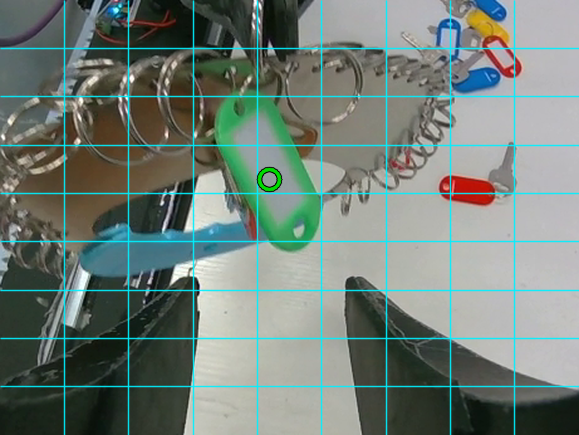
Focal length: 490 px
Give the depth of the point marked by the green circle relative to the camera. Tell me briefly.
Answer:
About 116mm from the camera.
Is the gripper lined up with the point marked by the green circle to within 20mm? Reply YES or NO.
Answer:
NO
